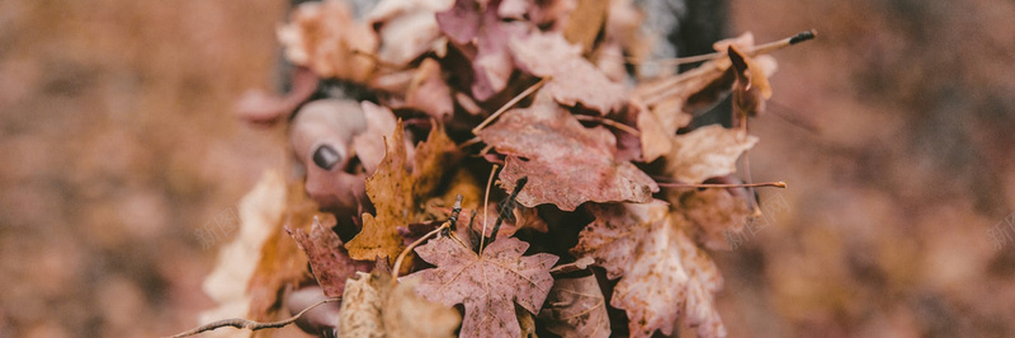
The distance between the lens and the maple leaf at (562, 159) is 23.7 cm.
